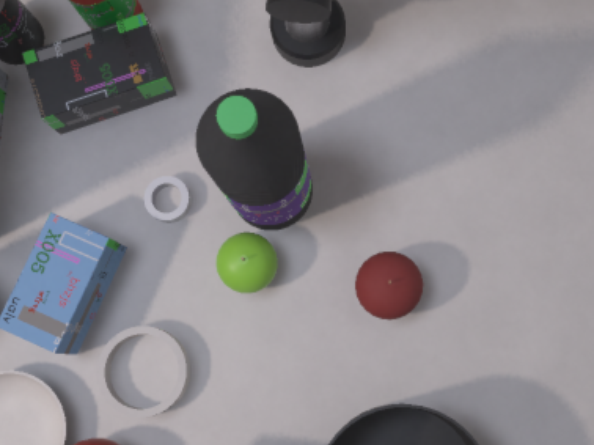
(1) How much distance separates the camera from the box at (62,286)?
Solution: Approx. 97.7 cm
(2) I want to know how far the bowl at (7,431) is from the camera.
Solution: Approx. 103.1 cm
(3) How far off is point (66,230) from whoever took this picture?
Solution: Approx. 98.5 cm
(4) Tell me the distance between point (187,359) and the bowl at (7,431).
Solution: Approx. 20.0 cm
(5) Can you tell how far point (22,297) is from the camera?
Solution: Approx. 97.8 cm
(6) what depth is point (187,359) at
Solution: Approx. 102.7 cm
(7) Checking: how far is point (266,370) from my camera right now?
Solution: Approx. 102.8 cm
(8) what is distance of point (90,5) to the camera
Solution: Approx. 97.9 cm
